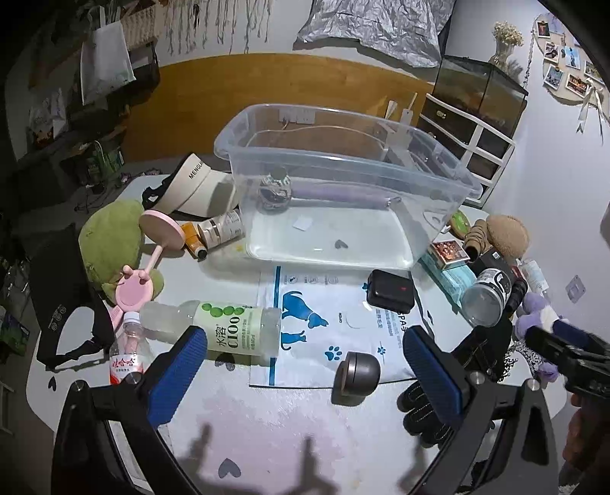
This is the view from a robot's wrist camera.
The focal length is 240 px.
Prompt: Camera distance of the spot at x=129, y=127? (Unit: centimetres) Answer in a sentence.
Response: The distance between the lens and the spot at x=129, y=127 is 88.1 cm.

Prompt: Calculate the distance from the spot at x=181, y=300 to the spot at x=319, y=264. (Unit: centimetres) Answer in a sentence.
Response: Measured point to point, the spot at x=181, y=300 and the spot at x=319, y=264 are 23.6 cm apart.

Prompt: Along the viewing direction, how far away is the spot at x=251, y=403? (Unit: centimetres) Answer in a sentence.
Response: From the viewpoint of this photo, the spot at x=251, y=403 is 24.6 cm away.

